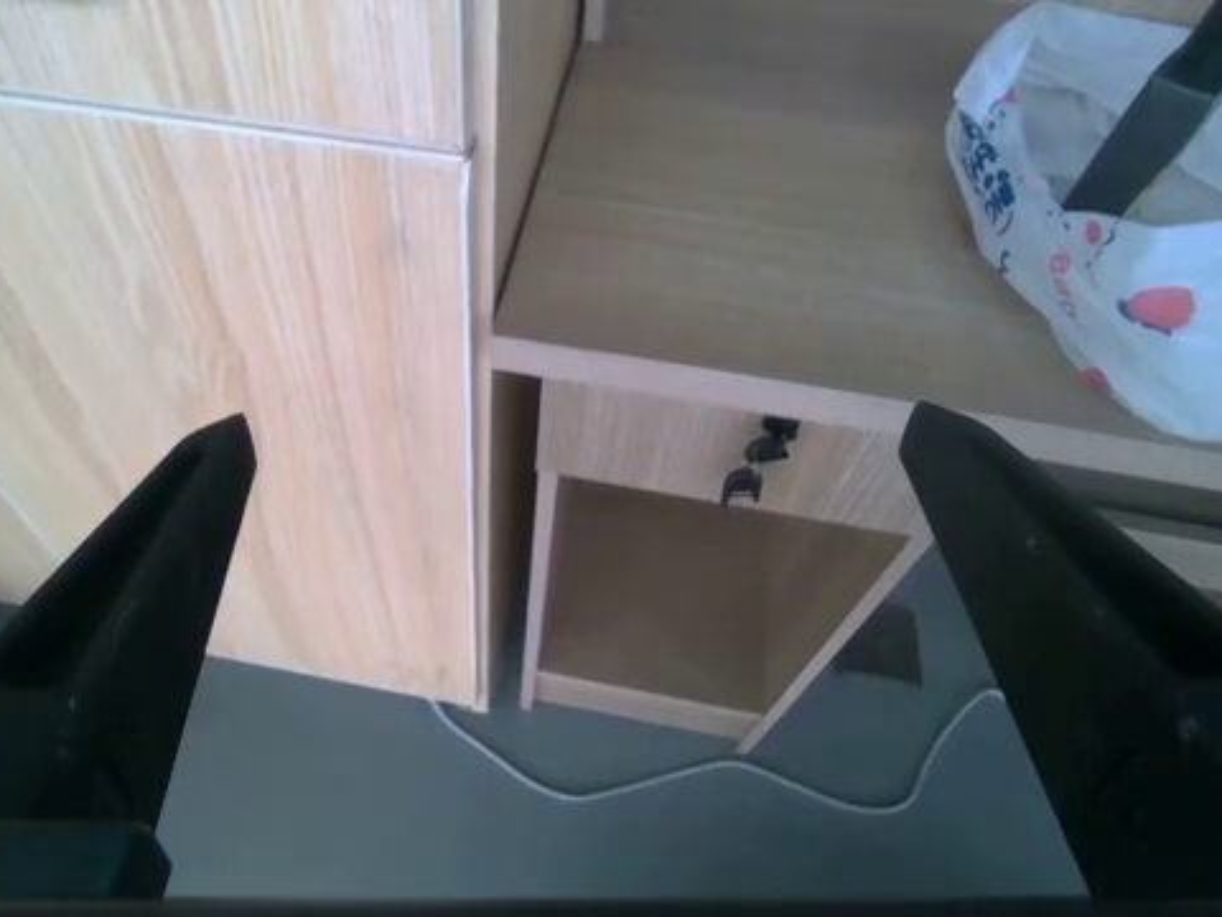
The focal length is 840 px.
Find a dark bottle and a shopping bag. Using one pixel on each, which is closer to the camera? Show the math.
Dark bottle: pixel (1157, 115), depth ≈ 48.8 cm
Shopping bag: pixel (1134, 291), depth ≈ 41.1 cm
Comparison: 41.1 < 48.8
Closer to the camera: shopping bag
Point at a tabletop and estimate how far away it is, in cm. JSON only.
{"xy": [752, 230], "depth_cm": 54.1}
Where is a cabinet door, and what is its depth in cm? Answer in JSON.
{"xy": [141, 383], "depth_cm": 58.1}
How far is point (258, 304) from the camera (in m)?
0.501
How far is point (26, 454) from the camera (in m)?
0.687
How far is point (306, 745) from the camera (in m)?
1.026
